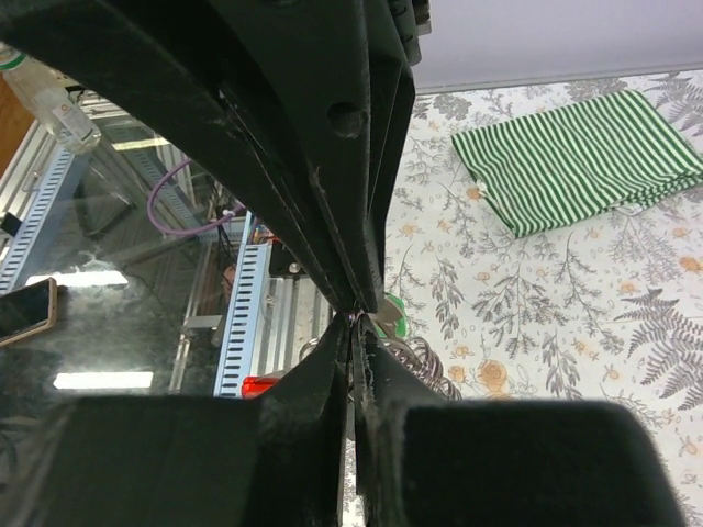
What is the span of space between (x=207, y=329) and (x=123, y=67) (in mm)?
499

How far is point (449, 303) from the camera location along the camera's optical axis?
512 mm

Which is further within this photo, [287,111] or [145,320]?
[145,320]

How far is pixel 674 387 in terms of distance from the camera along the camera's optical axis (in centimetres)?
43.4

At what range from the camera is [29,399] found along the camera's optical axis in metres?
0.52

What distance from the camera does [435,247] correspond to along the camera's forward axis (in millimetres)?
553

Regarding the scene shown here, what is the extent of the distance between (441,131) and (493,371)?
37.3 cm

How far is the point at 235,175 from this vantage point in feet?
0.33

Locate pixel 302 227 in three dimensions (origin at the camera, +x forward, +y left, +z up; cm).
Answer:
(11.6, 1.4, 1.1)

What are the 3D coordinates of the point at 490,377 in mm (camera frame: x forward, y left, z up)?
(463, -146, -117)

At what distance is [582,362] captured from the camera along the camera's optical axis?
45.8 cm

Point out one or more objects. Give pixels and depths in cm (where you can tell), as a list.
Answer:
- green striped cloth [582,159]: 57.9 cm
- green-headed key [392,323]

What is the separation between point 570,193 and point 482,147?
0.451 feet

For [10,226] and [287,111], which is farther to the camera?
[10,226]

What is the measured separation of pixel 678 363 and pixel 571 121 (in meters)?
0.36

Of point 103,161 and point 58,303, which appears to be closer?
point 58,303

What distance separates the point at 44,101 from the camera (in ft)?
2.15

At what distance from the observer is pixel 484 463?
3.1 cm
